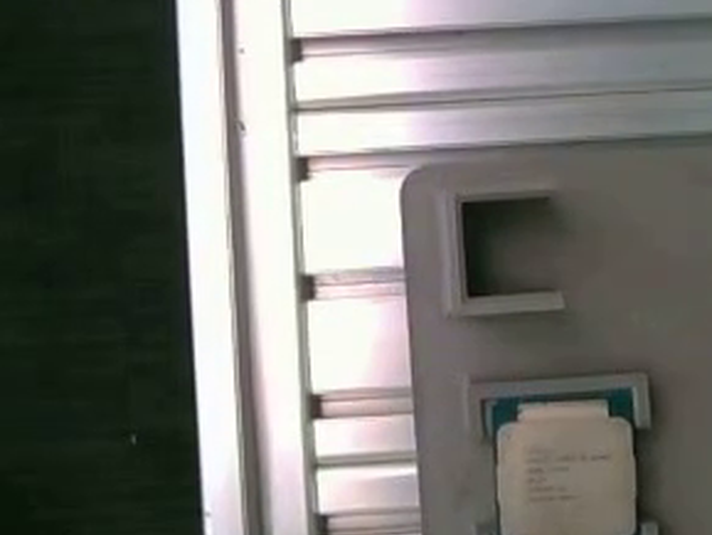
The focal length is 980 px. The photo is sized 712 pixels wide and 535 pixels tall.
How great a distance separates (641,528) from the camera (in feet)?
1.001

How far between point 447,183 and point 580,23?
0.071 meters

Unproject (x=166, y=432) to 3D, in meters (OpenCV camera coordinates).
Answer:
(-0.223, 0.196, 1.207)

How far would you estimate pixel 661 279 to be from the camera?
0.315 metres

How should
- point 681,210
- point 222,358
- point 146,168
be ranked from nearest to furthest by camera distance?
point 681,210 → point 222,358 → point 146,168

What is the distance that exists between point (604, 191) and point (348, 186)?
0.282ft

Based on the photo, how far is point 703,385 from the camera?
1.030 feet

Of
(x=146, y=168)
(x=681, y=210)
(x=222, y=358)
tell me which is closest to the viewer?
(x=681, y=210)

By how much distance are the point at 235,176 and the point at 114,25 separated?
93.9cm

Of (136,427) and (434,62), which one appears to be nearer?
(434,62)

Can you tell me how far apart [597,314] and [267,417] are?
0.116 m

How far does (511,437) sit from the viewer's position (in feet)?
1.001

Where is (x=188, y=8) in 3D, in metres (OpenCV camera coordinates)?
(-0.056, -0.087, 0.332)

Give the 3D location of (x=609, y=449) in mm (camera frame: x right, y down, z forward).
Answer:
(80, 57, 302)

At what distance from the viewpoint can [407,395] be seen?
0.330 m

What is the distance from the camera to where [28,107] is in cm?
121.7

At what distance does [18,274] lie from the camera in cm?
122.2

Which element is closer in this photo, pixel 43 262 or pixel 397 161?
pixel 397 161

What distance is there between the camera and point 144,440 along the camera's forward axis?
3.969 ft

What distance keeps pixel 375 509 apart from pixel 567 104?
0.150 metres

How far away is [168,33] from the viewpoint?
119.5 cm

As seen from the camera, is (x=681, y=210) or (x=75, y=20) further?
(x=75, y=20)
